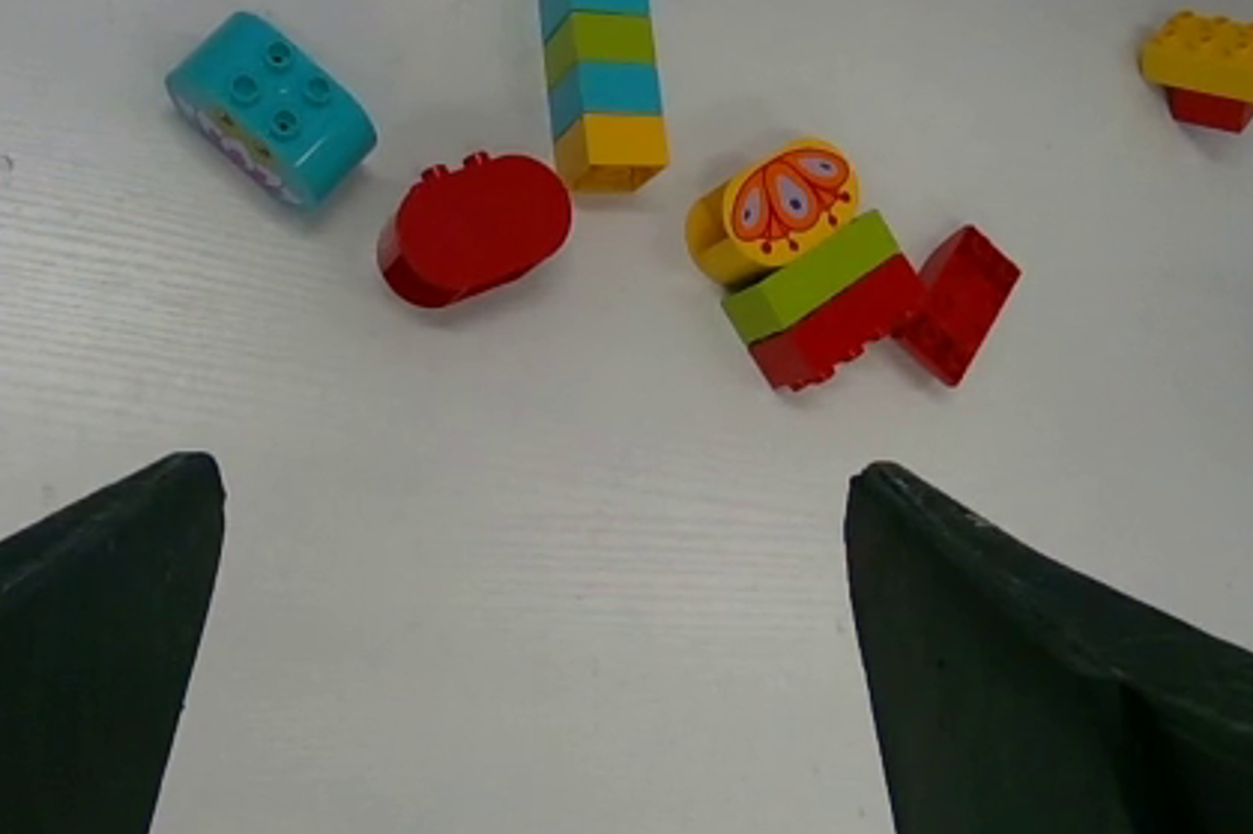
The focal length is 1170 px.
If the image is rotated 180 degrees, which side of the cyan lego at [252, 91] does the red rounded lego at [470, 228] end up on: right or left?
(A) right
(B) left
(B)
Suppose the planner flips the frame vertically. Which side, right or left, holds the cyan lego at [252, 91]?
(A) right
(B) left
(B)
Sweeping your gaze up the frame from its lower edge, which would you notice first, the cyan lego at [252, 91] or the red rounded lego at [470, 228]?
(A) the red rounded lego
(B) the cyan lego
(A)
